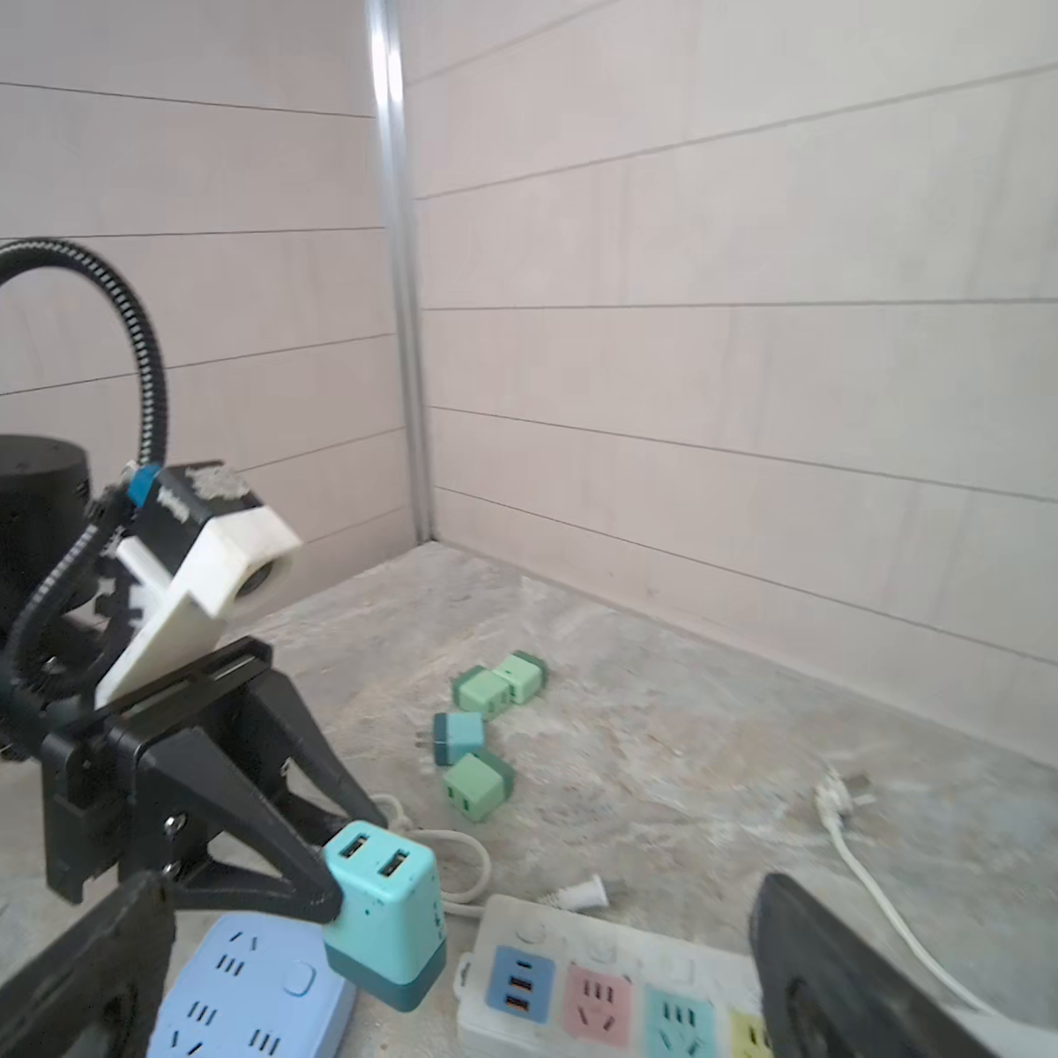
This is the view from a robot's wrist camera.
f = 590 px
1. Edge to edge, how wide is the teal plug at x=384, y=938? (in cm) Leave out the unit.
3.5
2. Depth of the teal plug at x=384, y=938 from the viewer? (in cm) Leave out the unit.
18.9
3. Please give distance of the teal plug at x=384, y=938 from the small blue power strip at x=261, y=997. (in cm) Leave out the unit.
20.5
